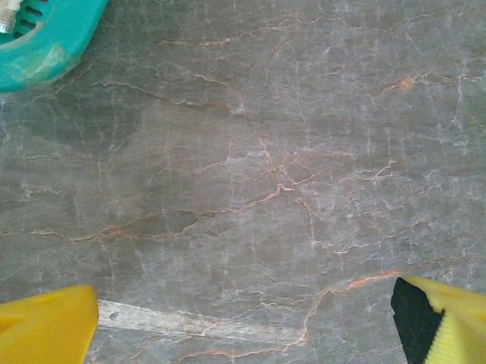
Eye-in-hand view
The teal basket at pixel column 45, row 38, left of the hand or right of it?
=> For the teal basket at pixel column 45, row 38, it's left.
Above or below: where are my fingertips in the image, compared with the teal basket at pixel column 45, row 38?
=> In the image, the fingertips are below the teal basket at pixel column 45, row 38.
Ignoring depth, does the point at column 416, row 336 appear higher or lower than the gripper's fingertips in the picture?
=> In the picture, the point at column 416, row 336 appears lower than the gripper's fingertips.
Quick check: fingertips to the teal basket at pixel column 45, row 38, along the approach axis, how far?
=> Looks like 0.12 m.
